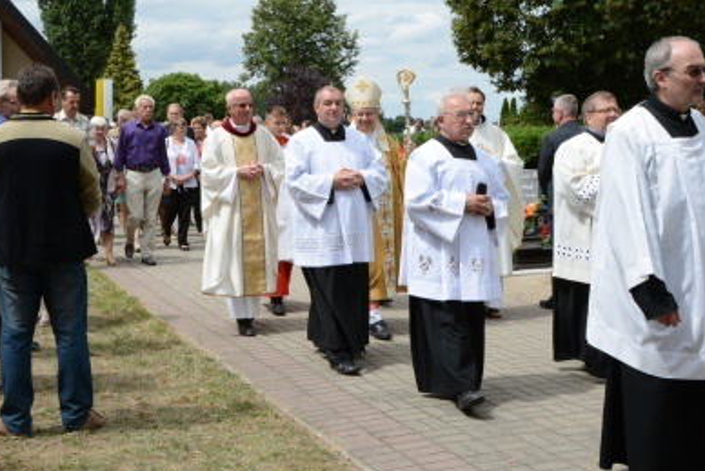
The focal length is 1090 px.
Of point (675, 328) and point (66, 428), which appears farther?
point (66, 428)

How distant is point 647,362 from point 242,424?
2531 millimetres

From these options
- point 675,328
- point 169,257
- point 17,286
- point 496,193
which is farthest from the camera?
point 169,257

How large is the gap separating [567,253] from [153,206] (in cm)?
783

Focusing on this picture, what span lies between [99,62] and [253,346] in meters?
49.3

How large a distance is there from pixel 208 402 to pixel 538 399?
7.27ft

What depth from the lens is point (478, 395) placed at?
6.97m

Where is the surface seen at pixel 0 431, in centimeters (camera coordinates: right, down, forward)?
(-207, 116, 634)

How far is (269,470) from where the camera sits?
5.76 meters

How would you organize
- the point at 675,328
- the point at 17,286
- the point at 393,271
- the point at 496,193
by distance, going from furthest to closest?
the point at 393,271 > the point at 496,193 > the point at 17,286 > the point at 675,328

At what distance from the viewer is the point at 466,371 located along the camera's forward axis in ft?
23.2

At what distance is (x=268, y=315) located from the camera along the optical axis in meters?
10.9

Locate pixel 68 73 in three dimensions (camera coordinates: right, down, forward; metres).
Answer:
(-6.19, -3.52, 23.21)

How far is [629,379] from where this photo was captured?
17.5 feet

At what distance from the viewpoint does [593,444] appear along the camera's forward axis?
6.40 m

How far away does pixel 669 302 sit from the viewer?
514 centimetres

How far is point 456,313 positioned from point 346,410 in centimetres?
95

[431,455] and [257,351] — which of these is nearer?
[431,455]

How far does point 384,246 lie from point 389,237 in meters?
0.17

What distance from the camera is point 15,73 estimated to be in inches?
905

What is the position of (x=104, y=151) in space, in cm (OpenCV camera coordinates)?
(-340, -114, 1472)

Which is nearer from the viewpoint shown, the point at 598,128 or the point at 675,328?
the point at 675,328

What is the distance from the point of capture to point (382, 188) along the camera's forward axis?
343 inches
